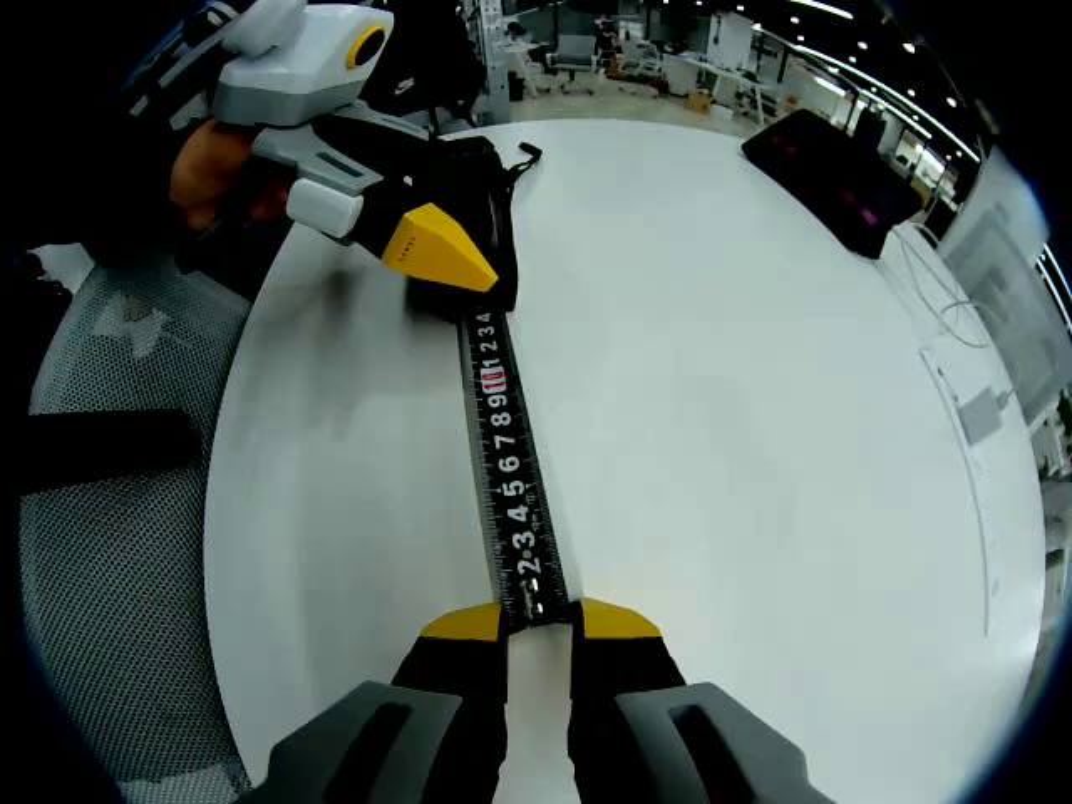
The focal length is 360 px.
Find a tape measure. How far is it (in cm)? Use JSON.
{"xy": [520, 531], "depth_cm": 11.6}
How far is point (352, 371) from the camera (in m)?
0.182
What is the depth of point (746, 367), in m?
0.169
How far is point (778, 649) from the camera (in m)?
0.110
